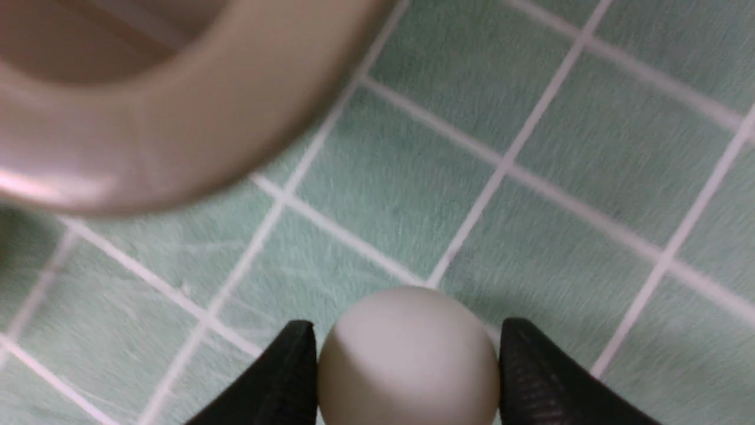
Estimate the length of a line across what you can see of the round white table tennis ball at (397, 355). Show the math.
Physical span ≈ 3.6 cm
Opposite edges: (320, 355), (495, 355)
Apparent span = 495 - 320 = 175 px
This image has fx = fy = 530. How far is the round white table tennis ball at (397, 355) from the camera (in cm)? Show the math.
Depth = focal length * physical span / apparent span = 530 * 3.6 / 175 = 10.9 cm
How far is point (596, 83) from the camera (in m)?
0.14
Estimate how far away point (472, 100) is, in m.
0.14
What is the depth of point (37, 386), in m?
0.15
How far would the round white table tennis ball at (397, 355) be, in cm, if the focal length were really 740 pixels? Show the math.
Depth = focal length * physical span / apparent span = 740 * 3.6 / 175 = 15.2 cm
